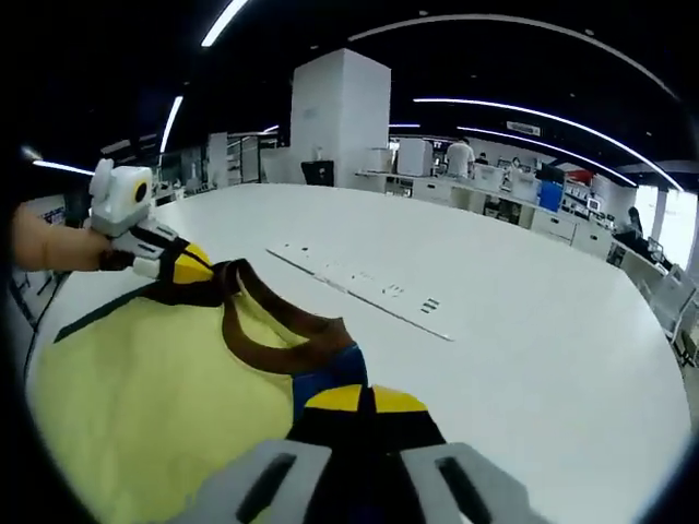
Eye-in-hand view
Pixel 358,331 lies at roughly 18.8cm from the camera.
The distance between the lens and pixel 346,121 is 217.8cm.
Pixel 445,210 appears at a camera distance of 63.1cm.
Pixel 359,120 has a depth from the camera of 228.1cm.
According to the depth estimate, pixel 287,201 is 68.3cm from the camera.
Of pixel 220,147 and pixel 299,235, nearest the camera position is pixel 299,235.
